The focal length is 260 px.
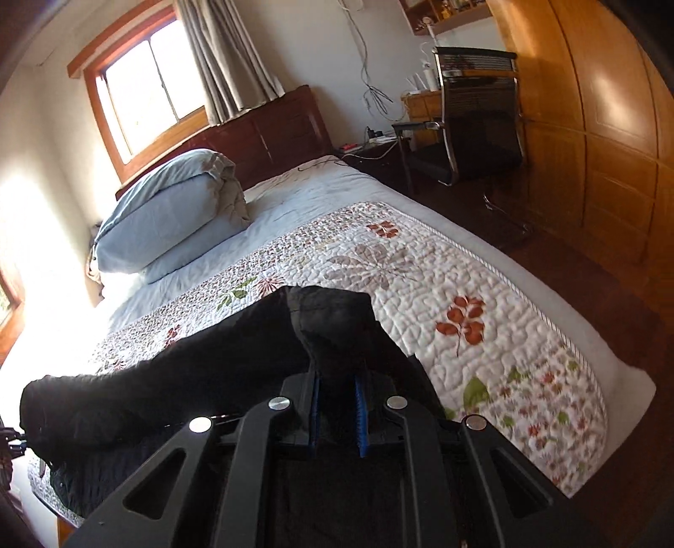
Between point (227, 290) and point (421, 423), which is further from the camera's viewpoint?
point (227, 290)

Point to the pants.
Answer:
[211, 367]

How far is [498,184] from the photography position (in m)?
1.17

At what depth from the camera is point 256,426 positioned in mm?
64

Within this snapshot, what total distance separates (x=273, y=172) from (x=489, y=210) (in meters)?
1.49

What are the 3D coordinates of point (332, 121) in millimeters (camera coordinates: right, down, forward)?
(-31, -1297, 1720)

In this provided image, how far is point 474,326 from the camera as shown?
282mm

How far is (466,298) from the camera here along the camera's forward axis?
31.9 cm

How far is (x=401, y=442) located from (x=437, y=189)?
5.137ft

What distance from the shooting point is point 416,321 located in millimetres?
319

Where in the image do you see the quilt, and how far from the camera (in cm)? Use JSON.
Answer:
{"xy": [464, 295], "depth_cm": 32.5}

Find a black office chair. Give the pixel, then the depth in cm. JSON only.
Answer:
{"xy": [476, 110], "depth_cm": 71.6}

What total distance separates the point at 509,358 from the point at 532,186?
48.63 inches

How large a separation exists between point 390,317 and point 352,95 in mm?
2036

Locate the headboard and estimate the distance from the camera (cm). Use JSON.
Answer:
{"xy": [274, 127], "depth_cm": 158.4}

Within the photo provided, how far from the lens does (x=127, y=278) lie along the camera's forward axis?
1.14m

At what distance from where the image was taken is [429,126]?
0.81 metres

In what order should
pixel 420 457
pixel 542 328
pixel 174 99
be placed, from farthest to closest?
pixel 174 99 > pixel 542 328 > pixel 420 457

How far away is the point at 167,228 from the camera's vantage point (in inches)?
34.08

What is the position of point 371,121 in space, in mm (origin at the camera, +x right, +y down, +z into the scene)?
(284, -1341, 1771)

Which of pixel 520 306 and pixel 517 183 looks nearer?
pixel 520 306
